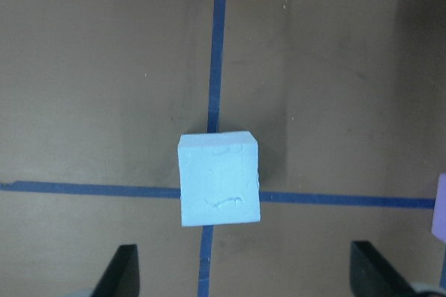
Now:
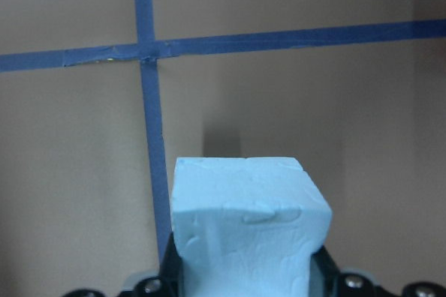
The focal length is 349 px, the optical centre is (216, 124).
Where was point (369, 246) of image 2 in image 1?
[80, 64]
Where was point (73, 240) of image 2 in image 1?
out of view
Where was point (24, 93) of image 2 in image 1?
out of view
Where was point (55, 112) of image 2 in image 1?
out of view
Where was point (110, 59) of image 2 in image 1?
out of view
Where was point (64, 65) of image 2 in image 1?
out of view
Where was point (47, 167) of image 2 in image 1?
out of view
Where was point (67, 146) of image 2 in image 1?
out of view
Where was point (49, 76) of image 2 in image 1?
out of view
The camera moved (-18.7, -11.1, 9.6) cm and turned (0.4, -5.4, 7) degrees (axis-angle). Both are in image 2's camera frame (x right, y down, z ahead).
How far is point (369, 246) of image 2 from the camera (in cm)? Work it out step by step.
Match in image 1: (80, 64)
Lens distortion: small
Without the rotation = (80, 64) rotated by (-0.4, 5.4, -7) degrees = (111, 83)
Shift in x = 111 - 369 = -258 px
Pixels from centre = 111 - 216 = -105 px
Depth = (focal length * move right - pixels from centre * move ahead) / shift = (349 * (-18.7) - (-105) * 9.6) / (-258) = (-6526.3 - (-1008)) / (-258) = -5518.3 / (-258) = 21.4 cm
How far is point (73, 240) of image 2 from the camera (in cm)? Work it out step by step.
Match in image 1: out of view, so can't triangulate
Depth by eye ≈ 22.1 cm
